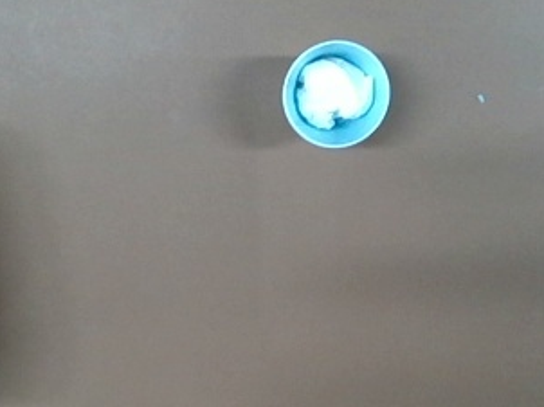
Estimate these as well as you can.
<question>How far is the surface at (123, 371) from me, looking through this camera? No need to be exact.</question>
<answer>about 646 millimetres</answer>
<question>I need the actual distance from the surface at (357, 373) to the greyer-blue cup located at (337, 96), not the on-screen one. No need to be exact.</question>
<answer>about 261 millimetres</answer>
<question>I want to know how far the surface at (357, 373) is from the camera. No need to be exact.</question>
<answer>about 648 millimetres</answer>
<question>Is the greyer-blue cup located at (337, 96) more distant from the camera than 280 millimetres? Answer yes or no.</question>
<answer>yes</answer>
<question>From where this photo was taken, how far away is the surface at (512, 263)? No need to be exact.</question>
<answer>about 630 millimetres</answer>
